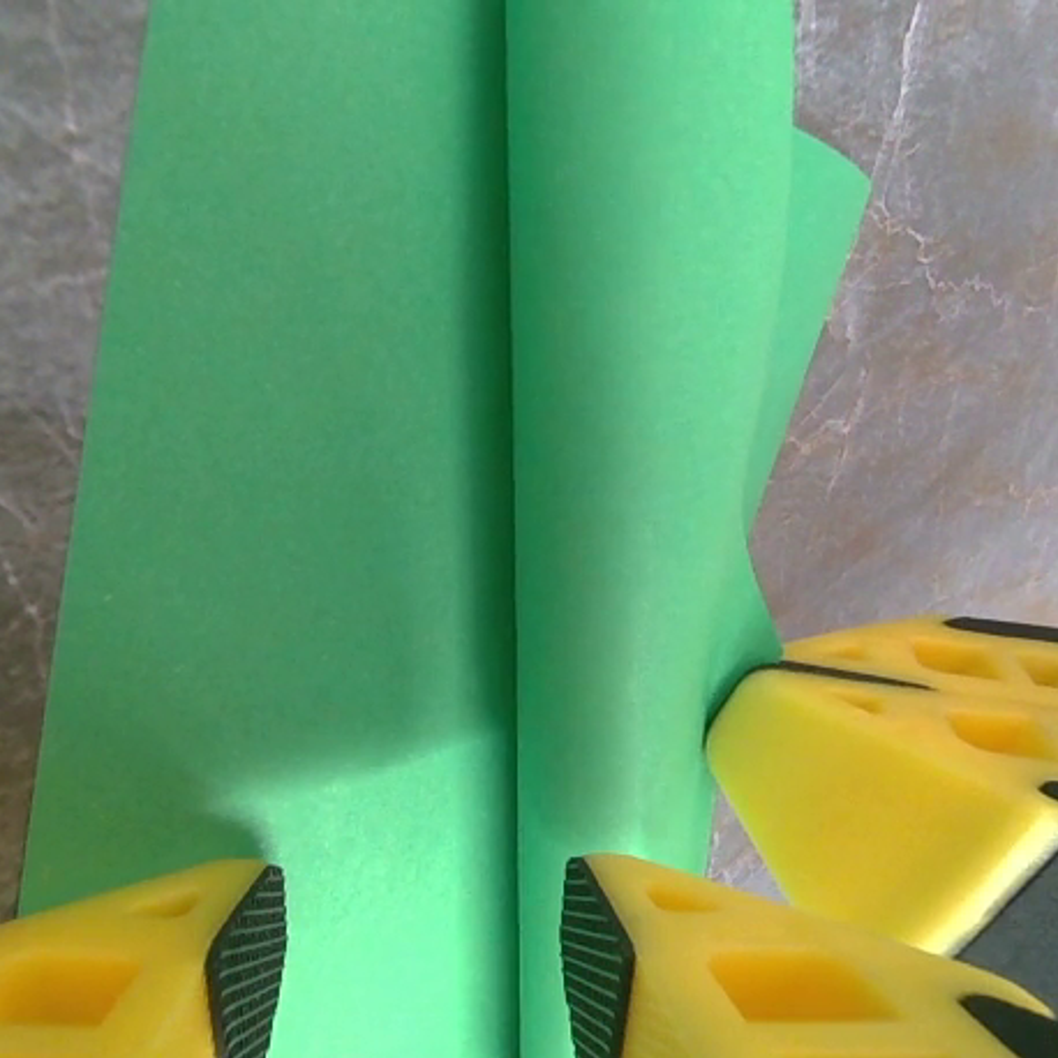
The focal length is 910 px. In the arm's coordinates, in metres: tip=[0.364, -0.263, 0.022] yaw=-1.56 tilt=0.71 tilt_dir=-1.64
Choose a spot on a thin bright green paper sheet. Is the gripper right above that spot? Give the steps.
Thin bright green paper sheet: pixel (289, 634)
Where the gripper would land: (371, 851)
Error right in the picture ≈ -0.007 m
Error up in the picture ≈ 0.031 m
Picture right, in the arm's axes = (cos(yaw), sin(yaw)) = (cos(-1.56), sin(-1.56)) = (0.011, -1.000)
Picture up, in the arm's axes = (-sin(yaw), cos(yaw)) = (1.000, 0.011)
Move = error right × picture right + error up × picture up = -0.007 × (0.011, -1.000) + 0.031 × (1.000, 0.011) = (0.031, 0.007) m
Target = tip + move = (0.364, -0.263) + (0.031, 0.007) = (0.395, -0.256) m
Length of the move = √(0.031² + 0.007²) = 0.032 m
Lined up (within 0.02 m)? 0.032 ≥ 0.02, so no
